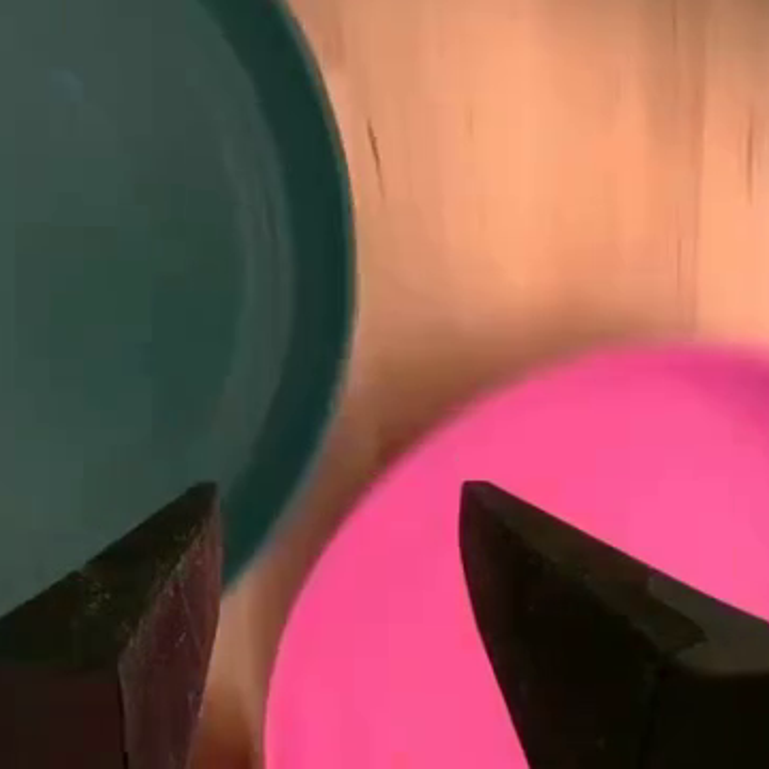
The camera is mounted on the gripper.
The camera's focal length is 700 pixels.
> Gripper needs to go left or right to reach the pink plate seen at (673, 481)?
Right
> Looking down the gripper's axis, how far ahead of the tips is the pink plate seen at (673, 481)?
80 millimeters
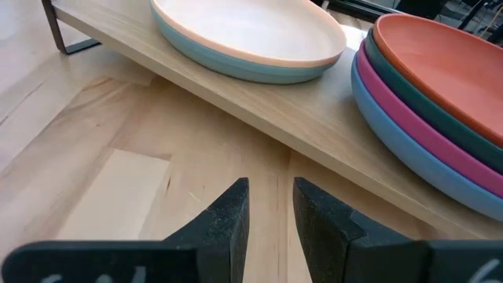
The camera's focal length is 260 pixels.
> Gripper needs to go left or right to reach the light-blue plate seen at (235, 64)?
Left
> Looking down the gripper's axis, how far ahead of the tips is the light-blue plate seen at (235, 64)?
100 millimeters
